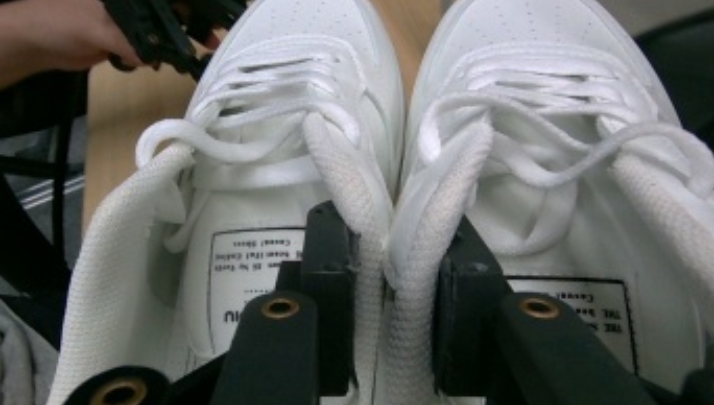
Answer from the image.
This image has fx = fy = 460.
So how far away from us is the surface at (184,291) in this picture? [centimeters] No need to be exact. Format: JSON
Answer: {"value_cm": 14}
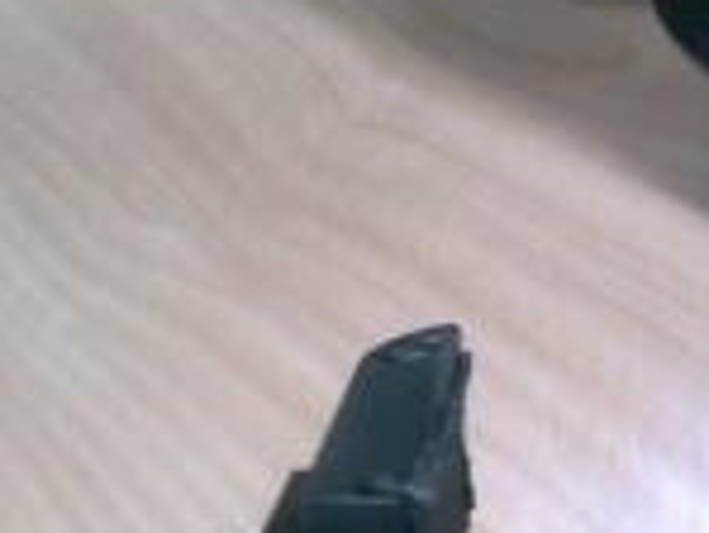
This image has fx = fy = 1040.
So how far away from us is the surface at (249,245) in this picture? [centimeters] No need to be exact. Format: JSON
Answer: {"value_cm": 24}
